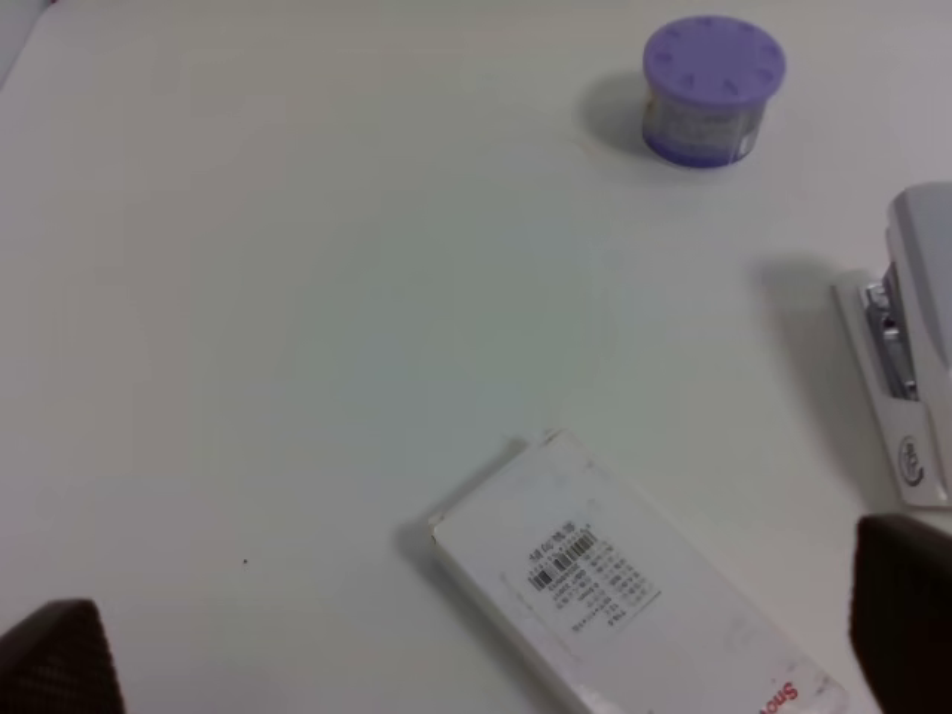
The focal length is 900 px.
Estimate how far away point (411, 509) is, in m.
0.375
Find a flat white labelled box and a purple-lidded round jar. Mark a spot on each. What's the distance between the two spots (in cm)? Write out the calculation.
Flat white labelled box: pixel (610, 582), depth ≈ 32.8 cm
Purple-lidded round jar: pixel (714, 88), depth ≈ 47.9 cm
Offset across the image ≈ 23.5 cm
Depth offset = 47.9 - 32.8 = 15.1 cm
Straight-line distance = √(offset across the image² + depth offset²) = √(23.5² + 15.1²) = 27.9 cm
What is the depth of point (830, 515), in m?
0.371
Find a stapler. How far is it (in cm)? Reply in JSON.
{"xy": [920, 344], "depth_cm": 35.3}
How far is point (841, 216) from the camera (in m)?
0.492
